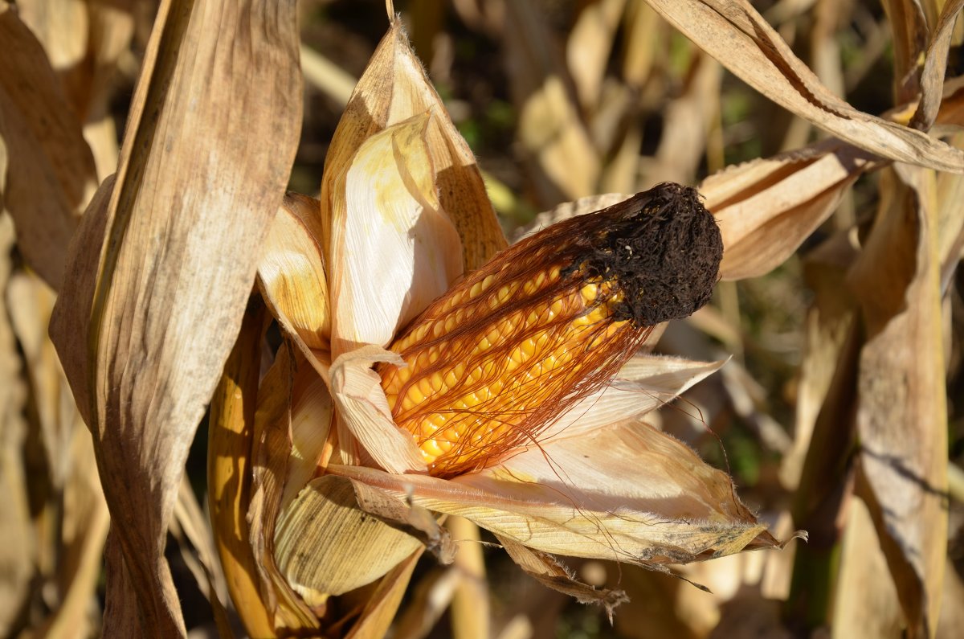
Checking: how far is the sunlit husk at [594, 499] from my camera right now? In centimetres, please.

~47.7 cm

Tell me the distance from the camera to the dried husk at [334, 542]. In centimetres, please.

~45.3 cm

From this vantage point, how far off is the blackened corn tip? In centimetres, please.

~43.4 cm

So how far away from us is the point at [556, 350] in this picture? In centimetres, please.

~47.0 cm

